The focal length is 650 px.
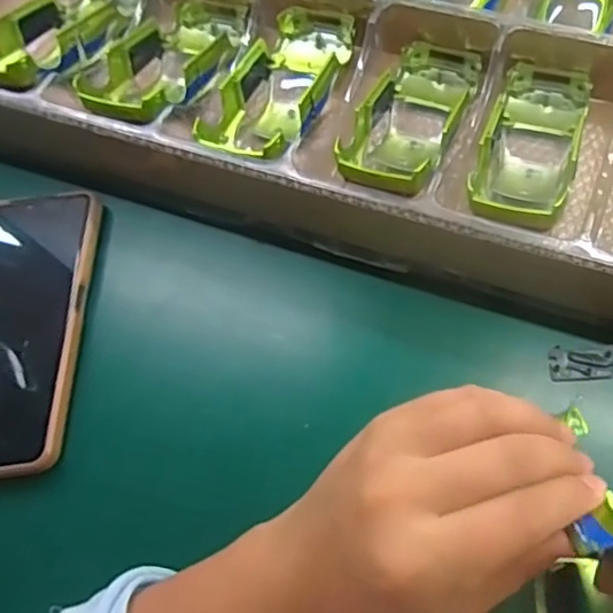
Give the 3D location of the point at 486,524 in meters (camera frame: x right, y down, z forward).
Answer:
(0.052, 0.062, 0.183)

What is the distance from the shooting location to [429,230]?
0.322 metres

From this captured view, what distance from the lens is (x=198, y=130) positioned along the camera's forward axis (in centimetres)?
38.7

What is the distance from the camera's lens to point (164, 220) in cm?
42.2

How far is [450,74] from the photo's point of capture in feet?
1.341

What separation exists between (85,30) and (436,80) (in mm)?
232

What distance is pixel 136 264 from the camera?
41.1cm

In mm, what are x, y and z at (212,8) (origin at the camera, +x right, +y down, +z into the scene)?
(-61, -213, 482)

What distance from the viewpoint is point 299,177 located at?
0.350m

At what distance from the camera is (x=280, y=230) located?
0.388 meters

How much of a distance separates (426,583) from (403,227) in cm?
19.1

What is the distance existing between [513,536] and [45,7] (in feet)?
1.542

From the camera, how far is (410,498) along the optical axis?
7.47 inches

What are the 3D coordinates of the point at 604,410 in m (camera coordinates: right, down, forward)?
(0.149, 0.052, 0.305)

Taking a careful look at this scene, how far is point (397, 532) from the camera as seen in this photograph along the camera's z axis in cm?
18.5
